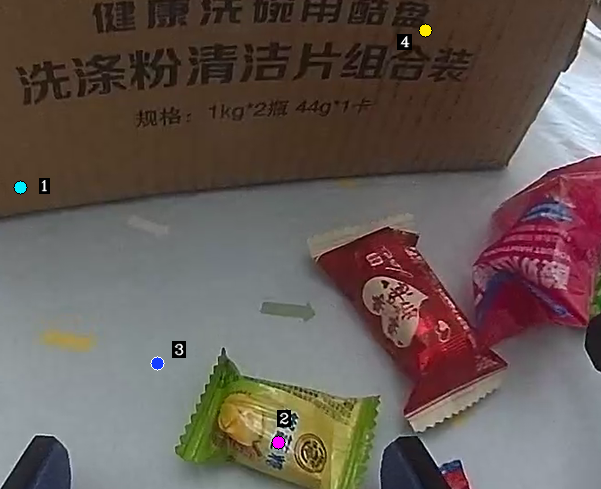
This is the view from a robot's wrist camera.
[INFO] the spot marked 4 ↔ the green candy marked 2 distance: 11.9 cm
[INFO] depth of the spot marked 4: 15.0 cm
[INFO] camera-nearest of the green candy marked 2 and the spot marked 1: The green candy marked 2
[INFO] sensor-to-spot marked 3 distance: 14.1 cm
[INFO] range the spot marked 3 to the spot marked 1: 7.1 cm
